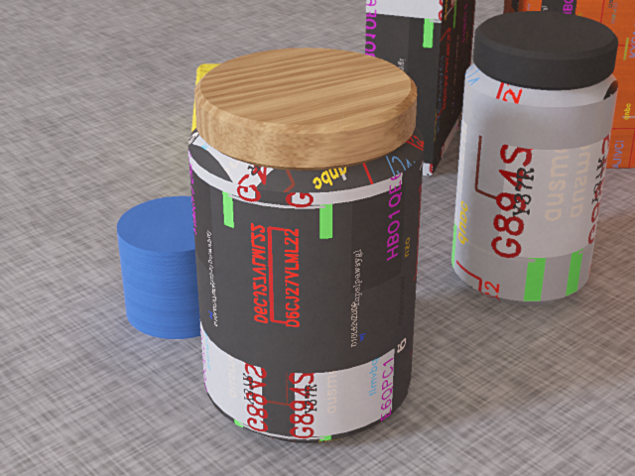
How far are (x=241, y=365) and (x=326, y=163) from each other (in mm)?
83

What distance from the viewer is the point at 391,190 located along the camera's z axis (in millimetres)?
320

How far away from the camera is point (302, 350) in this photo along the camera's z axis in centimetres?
33.7

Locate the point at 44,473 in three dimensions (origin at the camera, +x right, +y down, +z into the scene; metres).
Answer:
(-0.094, 0.081, 0.351)

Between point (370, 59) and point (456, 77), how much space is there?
0.758 ft

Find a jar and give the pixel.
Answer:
(533, 155)

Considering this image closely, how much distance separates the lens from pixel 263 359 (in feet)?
1.12

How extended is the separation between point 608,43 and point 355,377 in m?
0.16

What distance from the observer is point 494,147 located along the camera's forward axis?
0.41 m

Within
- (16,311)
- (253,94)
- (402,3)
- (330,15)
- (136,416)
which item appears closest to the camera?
(253,94)

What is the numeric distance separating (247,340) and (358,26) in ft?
1.56

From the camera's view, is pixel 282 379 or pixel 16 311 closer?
pixel 282 379

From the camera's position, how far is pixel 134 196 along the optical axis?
1.737 feet

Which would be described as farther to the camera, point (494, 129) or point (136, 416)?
point (494, 129)

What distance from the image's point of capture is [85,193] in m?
0.53

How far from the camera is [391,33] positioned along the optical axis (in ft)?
1.70

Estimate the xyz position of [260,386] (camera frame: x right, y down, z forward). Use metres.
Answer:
(-0.019, 0.050, 0.348)

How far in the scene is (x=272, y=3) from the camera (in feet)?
2.70
